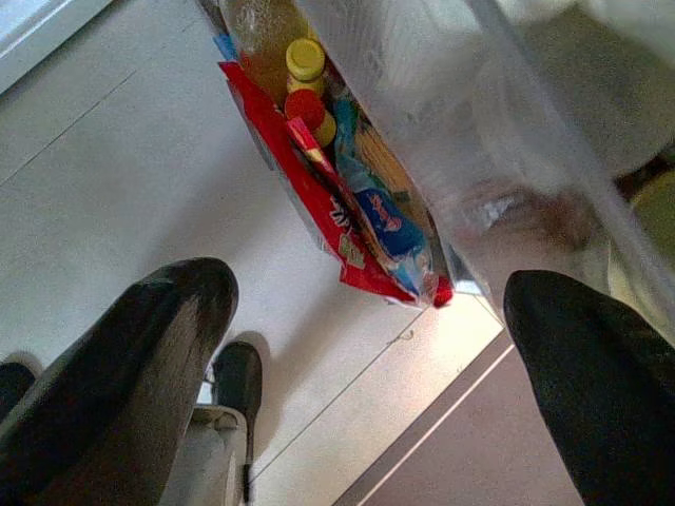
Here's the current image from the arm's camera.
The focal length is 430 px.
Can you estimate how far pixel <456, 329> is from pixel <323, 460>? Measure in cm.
28.9 cm
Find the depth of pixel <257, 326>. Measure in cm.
65.9 cm
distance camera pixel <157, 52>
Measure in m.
0.662 m
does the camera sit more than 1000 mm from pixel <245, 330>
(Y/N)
N
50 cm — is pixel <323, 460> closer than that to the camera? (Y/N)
N
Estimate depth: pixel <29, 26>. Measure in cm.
61.2 cm
